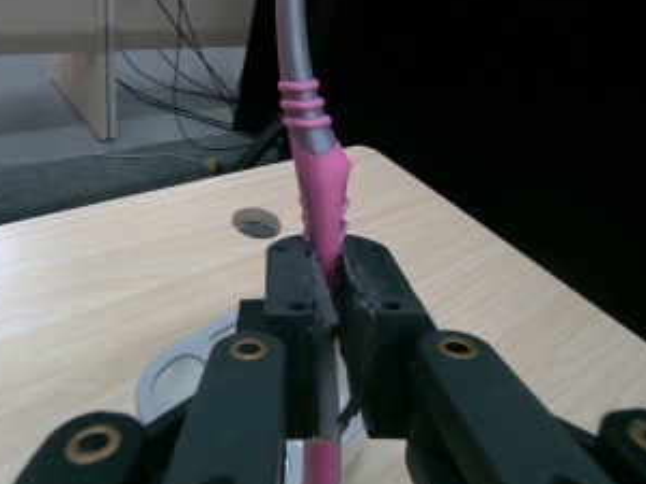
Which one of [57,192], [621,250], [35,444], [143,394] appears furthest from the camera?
[57,192]

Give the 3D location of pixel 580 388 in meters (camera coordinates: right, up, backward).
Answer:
(0.216, -0.124, -0.411)

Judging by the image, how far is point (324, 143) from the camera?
94 mm

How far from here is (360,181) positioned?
0.575 metres

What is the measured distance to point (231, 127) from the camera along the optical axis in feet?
6.186

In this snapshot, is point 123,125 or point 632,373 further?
point 123,125

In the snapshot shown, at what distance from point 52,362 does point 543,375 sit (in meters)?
0.384

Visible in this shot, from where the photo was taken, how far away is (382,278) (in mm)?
89

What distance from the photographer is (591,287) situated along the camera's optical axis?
0.944 meters

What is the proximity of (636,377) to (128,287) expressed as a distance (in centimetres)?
45.1

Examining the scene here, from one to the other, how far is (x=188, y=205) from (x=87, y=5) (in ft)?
4.087

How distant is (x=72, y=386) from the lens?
284mm

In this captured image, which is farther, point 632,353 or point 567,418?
point 632,353

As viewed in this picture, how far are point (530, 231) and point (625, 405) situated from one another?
64.2 centimetres

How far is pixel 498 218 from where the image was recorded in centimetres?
105.5

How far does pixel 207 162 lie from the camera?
66.26 inches

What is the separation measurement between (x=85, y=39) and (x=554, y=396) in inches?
61.43

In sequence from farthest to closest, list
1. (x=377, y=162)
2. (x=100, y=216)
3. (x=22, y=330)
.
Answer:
(x=377, y=162), (x=100, y=216), (x=22, y=330)

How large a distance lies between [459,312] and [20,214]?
128.2cm

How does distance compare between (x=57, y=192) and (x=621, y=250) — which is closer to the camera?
(x=621, y=250)

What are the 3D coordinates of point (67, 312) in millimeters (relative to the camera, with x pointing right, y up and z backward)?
(-184, -51, -323)

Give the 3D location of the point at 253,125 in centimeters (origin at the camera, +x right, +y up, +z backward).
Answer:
(-25.8, 42.4, -168.8)

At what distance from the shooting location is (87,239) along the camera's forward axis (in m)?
0.381
